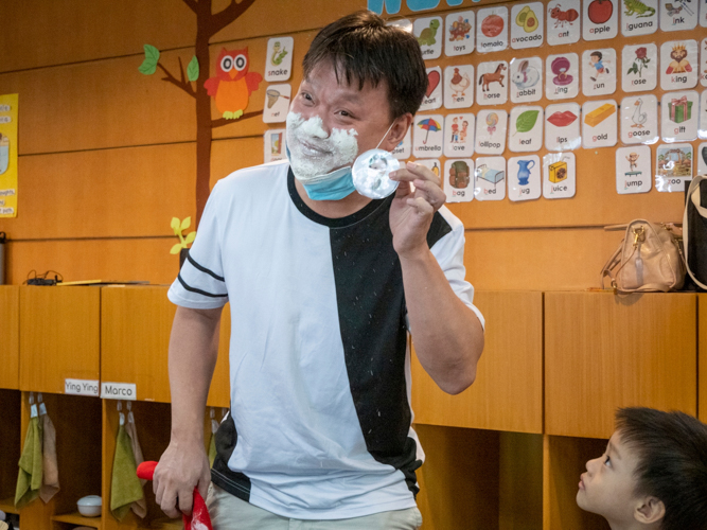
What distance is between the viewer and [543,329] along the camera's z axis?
2.33m

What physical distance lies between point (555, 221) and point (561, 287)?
0.89 feet

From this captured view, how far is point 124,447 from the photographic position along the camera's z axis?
303 cm

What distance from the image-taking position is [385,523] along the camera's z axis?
48.5 inches

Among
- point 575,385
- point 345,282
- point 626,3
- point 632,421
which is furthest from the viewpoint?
point 626,3

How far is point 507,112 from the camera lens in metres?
2.89

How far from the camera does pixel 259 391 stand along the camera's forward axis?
1.30m

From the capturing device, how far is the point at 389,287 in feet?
4.29

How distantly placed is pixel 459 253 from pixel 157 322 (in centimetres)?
194

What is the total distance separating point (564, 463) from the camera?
2.42 meters

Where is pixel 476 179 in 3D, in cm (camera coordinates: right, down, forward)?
(52, -36, 294)

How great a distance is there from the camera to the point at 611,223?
2.73m

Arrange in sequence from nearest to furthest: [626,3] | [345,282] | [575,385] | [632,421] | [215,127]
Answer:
[345,282] → [632,421] → [575,385] → [626,3] → [215,127]

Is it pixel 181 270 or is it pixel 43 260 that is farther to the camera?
pixel 43 260

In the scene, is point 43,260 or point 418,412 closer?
point 418,412

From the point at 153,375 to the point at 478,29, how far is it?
6.63 feet

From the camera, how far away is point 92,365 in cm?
304

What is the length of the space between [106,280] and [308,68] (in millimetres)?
2732

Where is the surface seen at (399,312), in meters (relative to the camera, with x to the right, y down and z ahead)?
(0.09, 0.09, 1.29)

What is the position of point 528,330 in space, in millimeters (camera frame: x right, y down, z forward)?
(594, 221, 2346)

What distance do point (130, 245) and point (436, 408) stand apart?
201cm

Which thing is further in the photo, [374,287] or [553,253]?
[553,253]

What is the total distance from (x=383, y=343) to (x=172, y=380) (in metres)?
0.46
